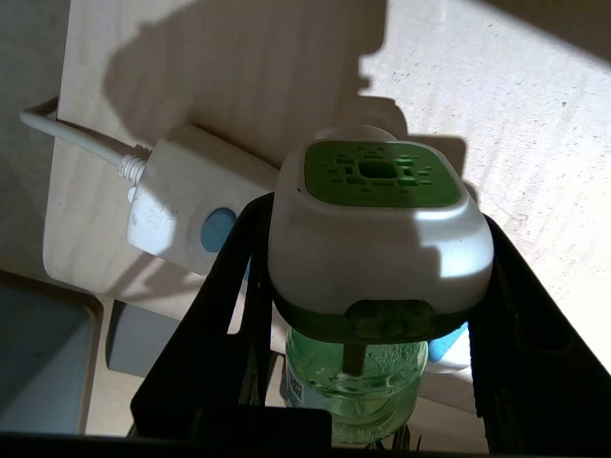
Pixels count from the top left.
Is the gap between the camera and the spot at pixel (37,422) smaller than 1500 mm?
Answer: yes
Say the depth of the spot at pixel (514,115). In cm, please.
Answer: 18.4
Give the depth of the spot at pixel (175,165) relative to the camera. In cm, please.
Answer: 17.9
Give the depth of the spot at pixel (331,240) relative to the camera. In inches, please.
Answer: 3.5
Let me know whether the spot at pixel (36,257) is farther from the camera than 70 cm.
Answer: yes
